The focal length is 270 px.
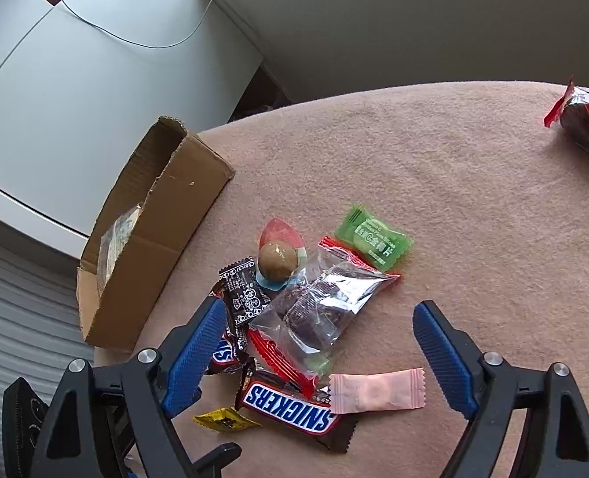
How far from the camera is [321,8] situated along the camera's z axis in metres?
0.448

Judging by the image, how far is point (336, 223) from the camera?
0.574 feet

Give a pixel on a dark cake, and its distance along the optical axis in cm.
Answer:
(319, 302), 13.1 cm

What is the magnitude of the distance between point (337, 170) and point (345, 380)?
14.0 centimetres

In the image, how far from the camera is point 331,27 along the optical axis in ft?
1.627

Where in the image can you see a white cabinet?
(73,82)

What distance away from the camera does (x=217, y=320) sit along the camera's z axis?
105 mm

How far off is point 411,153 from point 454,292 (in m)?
0.094

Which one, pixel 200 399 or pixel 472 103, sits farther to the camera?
pixel 200 399

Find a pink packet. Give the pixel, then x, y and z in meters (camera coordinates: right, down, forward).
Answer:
(376,390), at (0.040, 0.078, 0.118)

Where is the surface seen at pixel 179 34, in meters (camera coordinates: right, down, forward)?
(-0.270, -0.448, 0.436)

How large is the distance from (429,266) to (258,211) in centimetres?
13.8

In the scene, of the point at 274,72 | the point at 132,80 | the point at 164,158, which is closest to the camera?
the point at 164,158

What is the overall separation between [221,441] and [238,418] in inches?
1.93

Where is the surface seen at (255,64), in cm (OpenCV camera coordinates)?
(-11.8, -48.2, 63.8)

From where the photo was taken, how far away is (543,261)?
95 millimetres

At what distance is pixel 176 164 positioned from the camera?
0.211m

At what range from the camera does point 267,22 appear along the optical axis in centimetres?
52.4

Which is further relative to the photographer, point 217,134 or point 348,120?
point 217,134

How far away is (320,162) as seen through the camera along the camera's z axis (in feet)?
0.663

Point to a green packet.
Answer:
[374,237]

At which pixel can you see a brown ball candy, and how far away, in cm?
(276, 259), 17.2 cm
